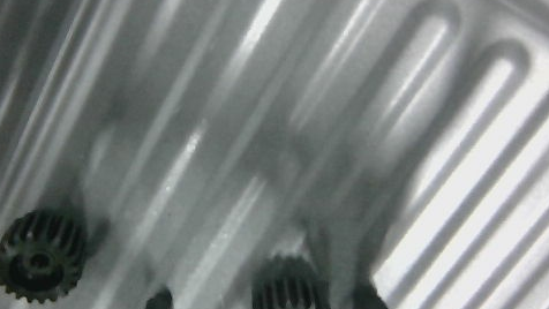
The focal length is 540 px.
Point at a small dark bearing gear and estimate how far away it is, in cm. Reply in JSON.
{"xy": [40, 254], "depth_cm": 13.7}
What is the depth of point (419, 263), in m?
0.15
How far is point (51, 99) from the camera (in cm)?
13.3
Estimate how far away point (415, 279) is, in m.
0.15
